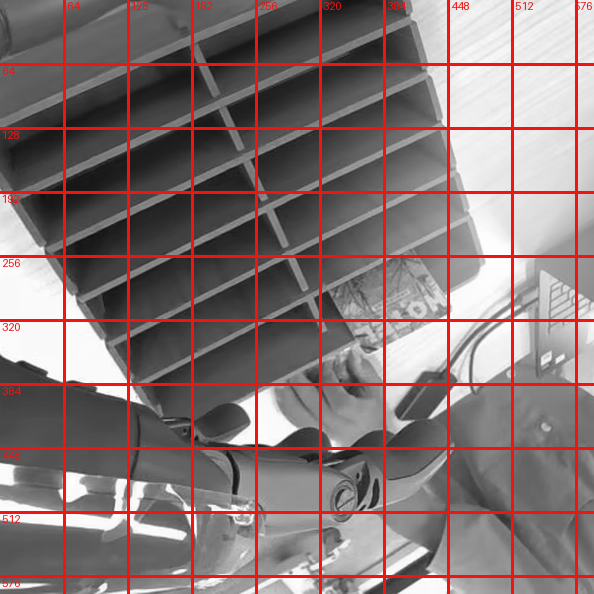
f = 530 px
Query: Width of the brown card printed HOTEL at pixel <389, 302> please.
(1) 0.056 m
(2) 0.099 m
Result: 1
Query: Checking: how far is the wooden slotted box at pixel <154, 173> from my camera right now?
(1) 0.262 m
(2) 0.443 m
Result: 1
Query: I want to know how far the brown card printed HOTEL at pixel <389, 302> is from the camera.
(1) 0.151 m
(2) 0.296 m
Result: 2
